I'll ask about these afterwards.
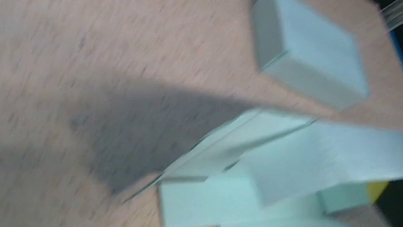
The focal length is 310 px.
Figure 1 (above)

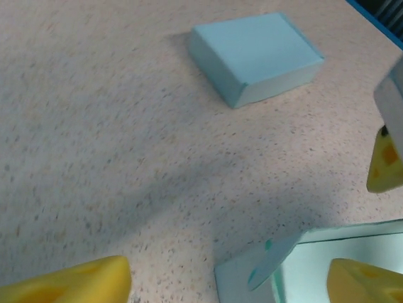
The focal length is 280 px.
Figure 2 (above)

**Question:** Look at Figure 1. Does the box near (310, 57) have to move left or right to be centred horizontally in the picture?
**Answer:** Left

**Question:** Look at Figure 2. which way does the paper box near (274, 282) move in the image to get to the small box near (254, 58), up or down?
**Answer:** Up

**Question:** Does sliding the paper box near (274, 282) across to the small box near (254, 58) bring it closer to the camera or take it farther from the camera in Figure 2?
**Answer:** Farther

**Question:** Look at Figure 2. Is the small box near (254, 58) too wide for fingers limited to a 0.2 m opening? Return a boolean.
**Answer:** False

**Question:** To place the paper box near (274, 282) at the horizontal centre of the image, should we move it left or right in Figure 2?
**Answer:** Left

